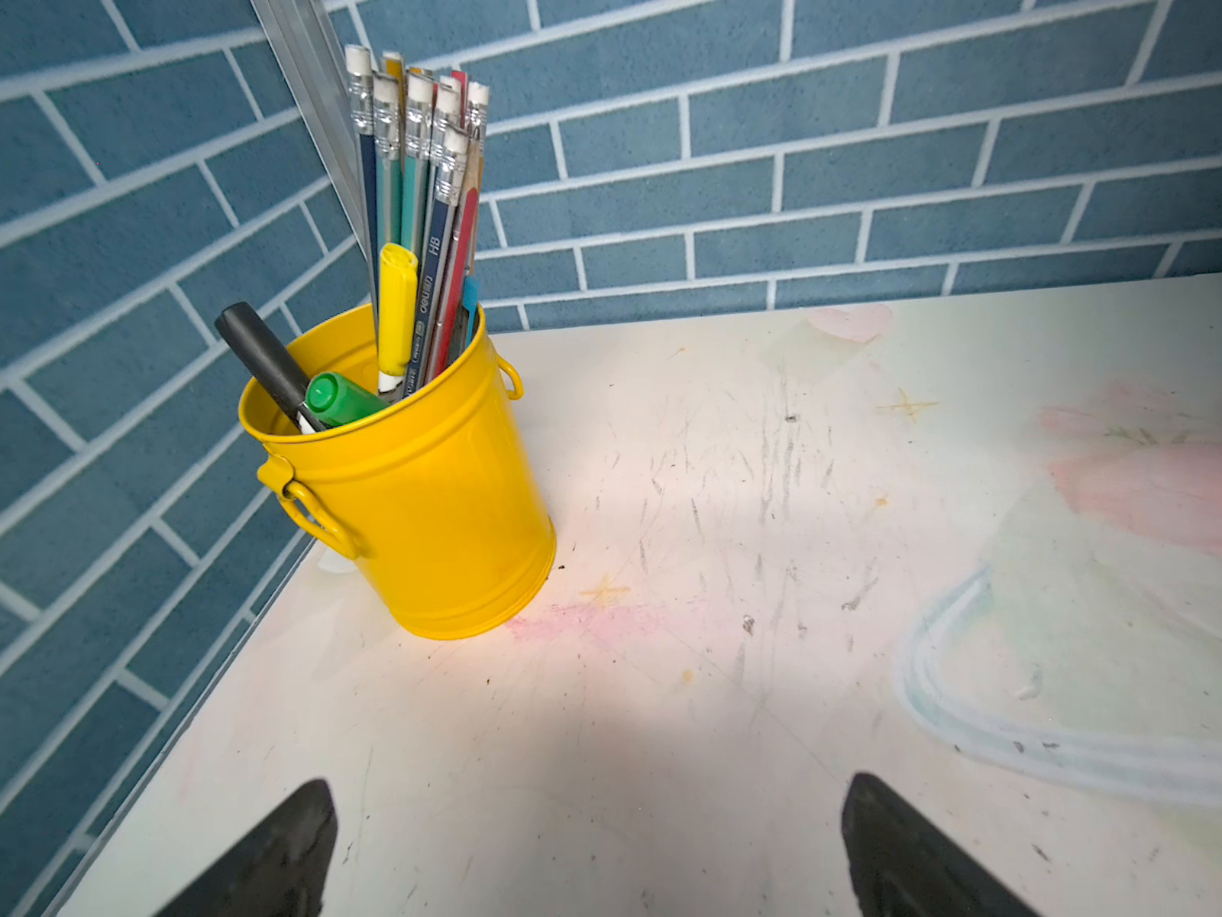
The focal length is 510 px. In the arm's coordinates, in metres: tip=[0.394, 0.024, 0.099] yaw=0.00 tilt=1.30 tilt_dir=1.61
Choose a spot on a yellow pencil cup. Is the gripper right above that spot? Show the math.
Yellow pencil cup: pixel (413, 485)
Spot straight below the gripper: (640, 906)
Gap right in the image ≈ -0.067 m
Gap up in the image ≈ 0.104 m
Image right, in the arm's axes = (cos(yaw), sin(yaw)) = (cos(0.00), sin(0.00)) = (1.000, 0.000)
Image up, in the arm's axes = (-sin(yaw), cos(yaw)) = (0.000, 1.000)
Move = gap right · image right + gap up · image up = -0.067 · (1.000, 0.000) + 0.104 · (0.000, 1.000) = (-0.067, 0.104) m
Goal = tip + move = (0.394, 0.024) + (-0.067, 0.104) = (0.327, 0.128) m
Distance to move = √((-0.067)² + 0.104²) = 0.124 m
Lined up (within 0.02 m)? 0.124 ≥ 0.02, so no
